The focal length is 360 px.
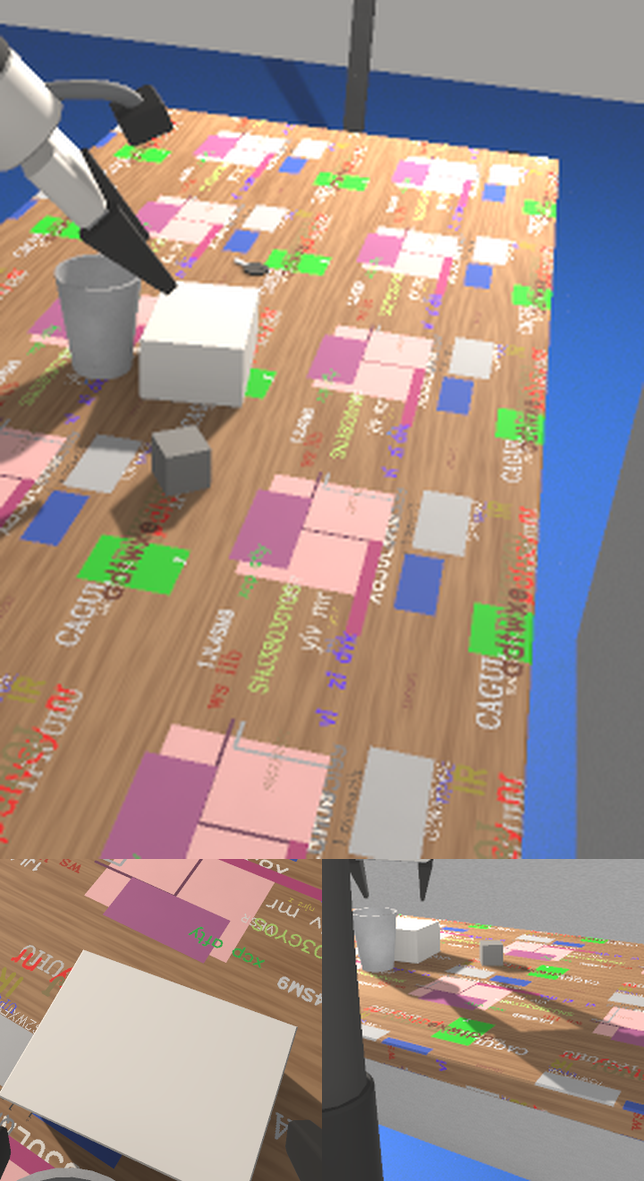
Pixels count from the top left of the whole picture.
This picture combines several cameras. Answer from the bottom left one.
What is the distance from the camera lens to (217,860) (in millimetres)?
299

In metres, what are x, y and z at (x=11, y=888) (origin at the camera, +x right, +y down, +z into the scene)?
(-0.123, -0.108, 0.292)

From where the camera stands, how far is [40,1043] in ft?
0.587

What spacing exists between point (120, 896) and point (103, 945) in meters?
0.047

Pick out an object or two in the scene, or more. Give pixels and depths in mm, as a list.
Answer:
- box (155, 1071): 172 mm

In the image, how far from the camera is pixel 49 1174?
0.123m

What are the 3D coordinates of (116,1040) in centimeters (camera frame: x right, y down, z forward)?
(-2.2, 1.0, 17.9)

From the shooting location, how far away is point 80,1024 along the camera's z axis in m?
0.182

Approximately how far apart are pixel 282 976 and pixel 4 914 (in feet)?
0.715

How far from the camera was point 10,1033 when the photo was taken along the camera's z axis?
24.4cm

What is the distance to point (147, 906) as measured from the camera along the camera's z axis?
282 mm

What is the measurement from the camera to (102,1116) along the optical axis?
0.165 meters

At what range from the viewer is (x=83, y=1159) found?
21.2 centimetres
